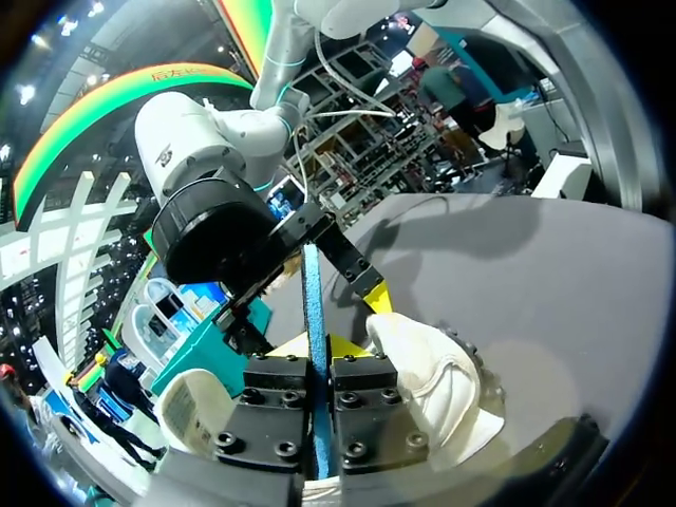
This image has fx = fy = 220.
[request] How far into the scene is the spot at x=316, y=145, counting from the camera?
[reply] Approximately 2.08 meters
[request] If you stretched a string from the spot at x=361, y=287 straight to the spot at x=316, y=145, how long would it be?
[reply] Approximately 2.24 meters
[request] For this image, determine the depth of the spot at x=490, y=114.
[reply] Approximately 2.28 meters
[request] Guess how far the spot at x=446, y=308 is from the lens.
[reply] Approximately 0.22 meters
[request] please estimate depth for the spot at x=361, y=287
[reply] Approximately 0.15 meters
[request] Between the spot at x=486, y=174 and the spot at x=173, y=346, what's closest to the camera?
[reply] The spot at x=486, y=174
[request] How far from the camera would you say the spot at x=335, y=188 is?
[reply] Approximately 2.32 meters
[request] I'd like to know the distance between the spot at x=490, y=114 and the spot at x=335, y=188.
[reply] Approximately 2.83 meters
